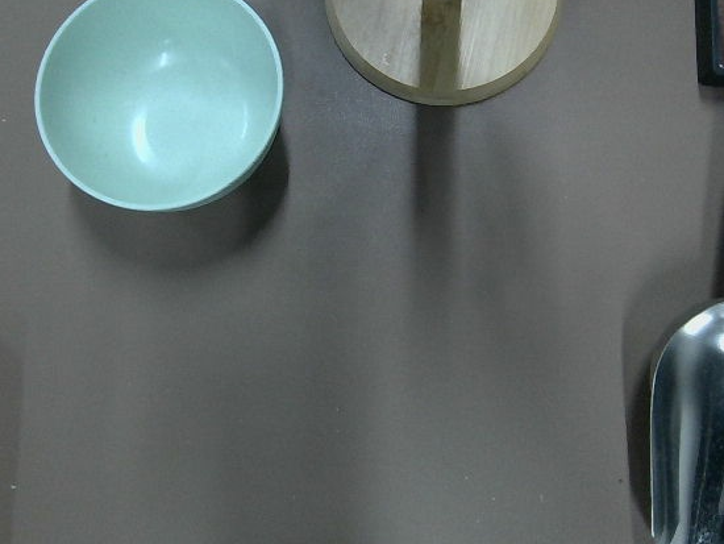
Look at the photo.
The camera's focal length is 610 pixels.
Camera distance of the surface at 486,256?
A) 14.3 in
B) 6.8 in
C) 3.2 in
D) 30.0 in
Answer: A) 14.3 in
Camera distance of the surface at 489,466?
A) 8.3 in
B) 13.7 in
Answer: B) 13.7 in
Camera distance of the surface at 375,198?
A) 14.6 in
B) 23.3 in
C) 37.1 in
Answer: A) 14.6 in
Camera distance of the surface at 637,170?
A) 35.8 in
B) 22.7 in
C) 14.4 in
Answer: C) 14.4 in
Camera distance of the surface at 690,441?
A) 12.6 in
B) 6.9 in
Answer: A) 12.6 in
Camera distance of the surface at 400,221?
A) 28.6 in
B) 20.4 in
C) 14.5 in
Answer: C) 14.5 in
